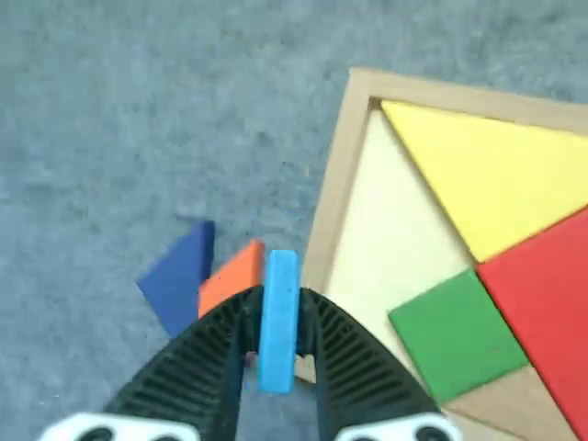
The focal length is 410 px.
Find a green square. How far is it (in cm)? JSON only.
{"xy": [457, 334], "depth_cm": 14.9}
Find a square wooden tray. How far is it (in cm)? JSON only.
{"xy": [336, 174], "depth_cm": 16.7}
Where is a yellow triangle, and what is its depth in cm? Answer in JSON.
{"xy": [496, 174], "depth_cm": 14.7}
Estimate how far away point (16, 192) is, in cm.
23.2
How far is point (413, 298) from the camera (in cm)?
15.4
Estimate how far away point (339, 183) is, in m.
0.167
